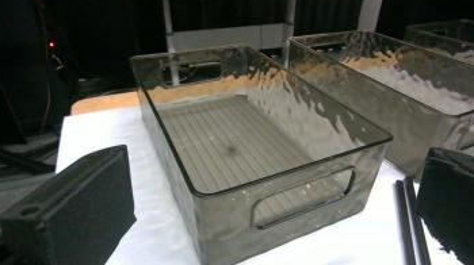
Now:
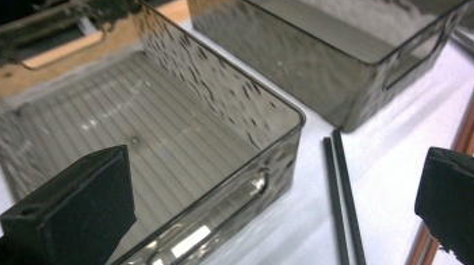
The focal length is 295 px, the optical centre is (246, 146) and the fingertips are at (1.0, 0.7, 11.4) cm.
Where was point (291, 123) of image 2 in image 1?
[380, 138]
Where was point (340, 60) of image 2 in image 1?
[421, 113]
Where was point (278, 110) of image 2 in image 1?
[367, 134]
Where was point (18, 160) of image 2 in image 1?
[163, 142]
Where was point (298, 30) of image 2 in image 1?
[386, 87]
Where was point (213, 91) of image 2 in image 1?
[304, 125]
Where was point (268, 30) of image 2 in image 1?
[357, 89]
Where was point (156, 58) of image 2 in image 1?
[256, 100]
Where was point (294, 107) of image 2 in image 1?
[383, 128]
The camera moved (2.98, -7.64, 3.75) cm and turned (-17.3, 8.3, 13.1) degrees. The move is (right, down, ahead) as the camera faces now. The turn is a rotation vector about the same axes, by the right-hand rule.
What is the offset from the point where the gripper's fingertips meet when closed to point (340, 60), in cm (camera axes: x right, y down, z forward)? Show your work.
Match in image 1: (421, 113)
Lens distortion: small
Corrected for the turn = (421, 113) rotated by (17.3, -8.3, -13.1) degrees = (359, -13)
Disparity in y = -13 - 60 = -73 px
Pixels from centre = -13 - 146 = -159 px
Depth = (focal length * move down - pixels from centre * move ahead) / disparity = (295 * (-7.64) - (-159) * 3.75) / (-73) = (-2253.8 - (-596.25)) / (-73) = -1657.55 / (-73) = 22.7 cm
Right of the camera = (x - centre x) * depth / focal length = (340 - 246) * 22.7 / 295 = 7.2 cm
Down from the camera = (y - centre y) * depth / focal length = (60 - 146) * 22.7 / 295 = -6.6 cm
Offset = (right, down, depth) - fingertips = (7.2, -6.6, 22.7) - (1.0, 0.7, 11.4) = (6.2, -7.3, 11.3) cm
If I closed now, would that point be between the fingertips? no
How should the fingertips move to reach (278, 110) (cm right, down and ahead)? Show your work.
Match in image 1: (367, 134)
Lens distortion: small
Corrected for the turn = (367, 134) rotated by (17.3, -8.3, -13.1) degrees = (310, 20)
Disparity in y = 20 - 110 = -90 px
Pixels from centre = 20 - 146 = -126 px
Depth = (focal length * move down - pixels from centre * move ahead) / disparity = (295 * (-7.64) - (-126) * 3.75) / (-90) = (-2253.8 - (-472.5)) / (-90) = -1781.3 / (-90) = 19.8 cm
Right of the camera = (x - centre x) * depth / focal length = (278 - 246) * 19.8 / 295 = 2.1 cm
Down from the camera = (y - centre y) * depth / focal length = (110 - 146) * 19.8 / 295 = -2.4 cm
Offset = (right, down, depth) - fingertips = (2.1, -2.4, 19.8) - (1.0, 0.7, 11.4) = (1.1, -3.1, 8.4) cm
If I closed now, would that point be between the fingertips? no
